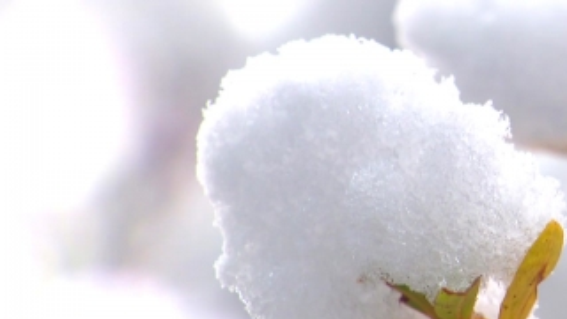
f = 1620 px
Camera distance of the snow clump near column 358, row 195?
27.1 cm
